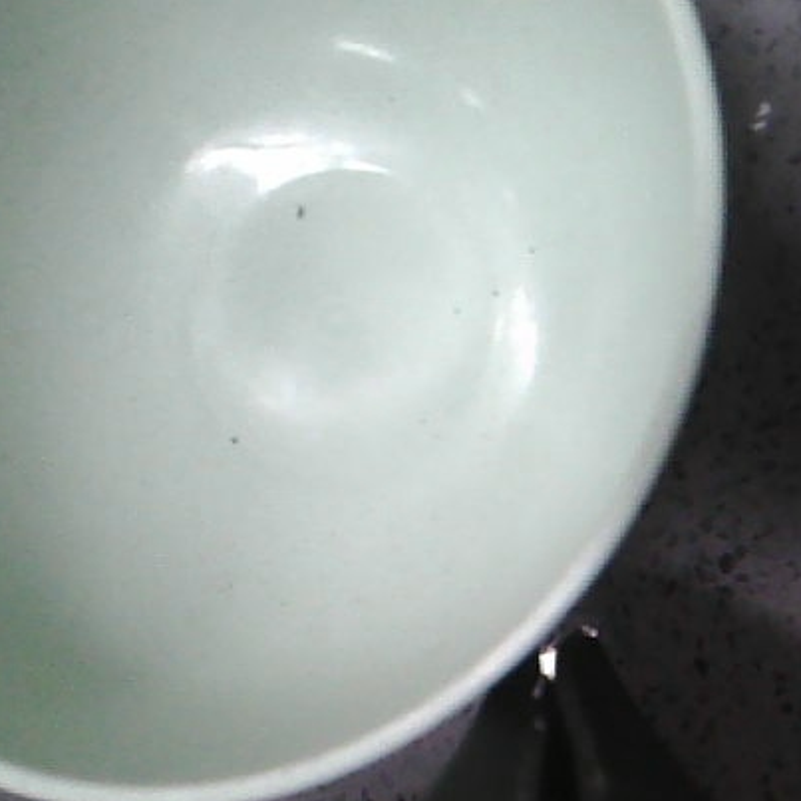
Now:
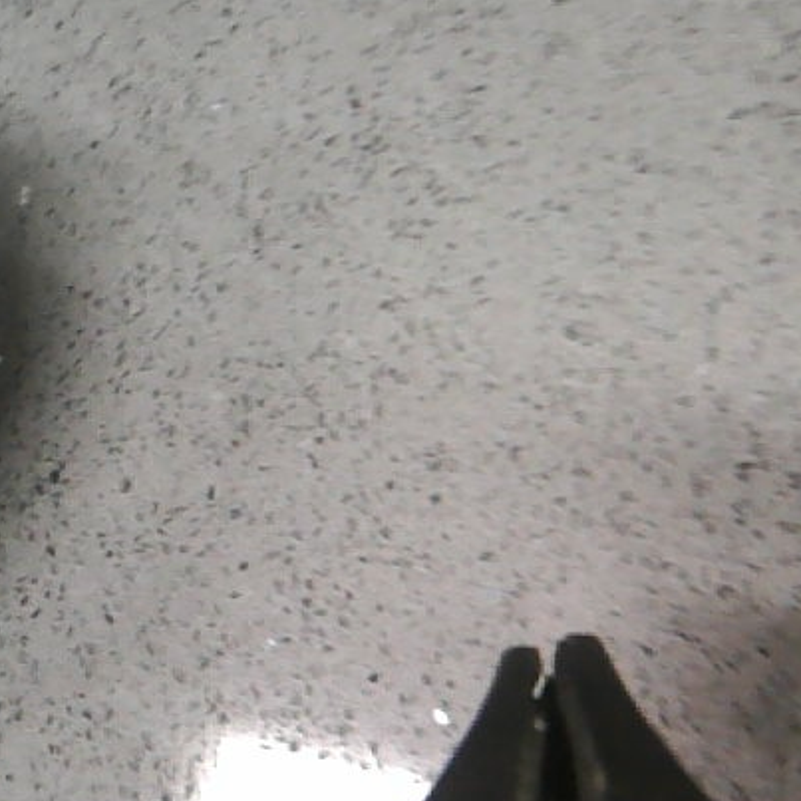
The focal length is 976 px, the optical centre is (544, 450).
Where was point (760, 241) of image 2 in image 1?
out of view
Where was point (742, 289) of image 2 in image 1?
out of view
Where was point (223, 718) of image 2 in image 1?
out of view
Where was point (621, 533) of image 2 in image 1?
out of view
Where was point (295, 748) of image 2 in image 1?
out of view
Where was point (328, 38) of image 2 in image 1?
out of view
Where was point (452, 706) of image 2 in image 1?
out of view
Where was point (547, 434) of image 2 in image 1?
out of view
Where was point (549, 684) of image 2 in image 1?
on the gripper
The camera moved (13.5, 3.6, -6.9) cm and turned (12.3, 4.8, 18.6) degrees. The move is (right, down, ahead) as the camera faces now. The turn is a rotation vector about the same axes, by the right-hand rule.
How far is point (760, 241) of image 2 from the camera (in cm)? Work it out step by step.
Match in image 1: out of view, so can't triangulate
Estimated depth ~ 20.1 cm
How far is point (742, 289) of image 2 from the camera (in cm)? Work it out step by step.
Match in image 1: out of view, so can't triangulate
Estimated depth ~ 20.0 cm
